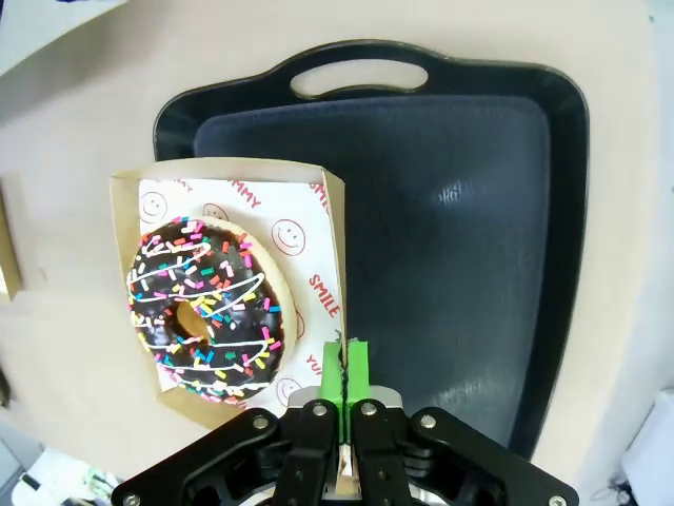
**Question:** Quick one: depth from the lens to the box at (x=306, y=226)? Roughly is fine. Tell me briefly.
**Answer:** The box at (x=306, y=226) is at a depth of 6 inches.

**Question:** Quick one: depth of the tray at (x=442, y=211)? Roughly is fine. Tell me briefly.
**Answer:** The tray at (x=442, y=211) is at a depth of 10 inches.

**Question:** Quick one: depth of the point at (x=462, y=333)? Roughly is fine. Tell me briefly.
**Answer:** The point at (x=462, y=333) is at a depth of 11 inches.

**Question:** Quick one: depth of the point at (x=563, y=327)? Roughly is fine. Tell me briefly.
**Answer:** The point at (x=563, y=327) is at a depth of 9 inches.

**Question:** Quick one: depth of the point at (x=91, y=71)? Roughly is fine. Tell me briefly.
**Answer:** The point at (x=91, y=71) is at a depth of 10 inches.

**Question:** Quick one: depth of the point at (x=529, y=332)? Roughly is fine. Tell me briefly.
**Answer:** The point at (x=529, y=332) is at a depth of 10 inches.

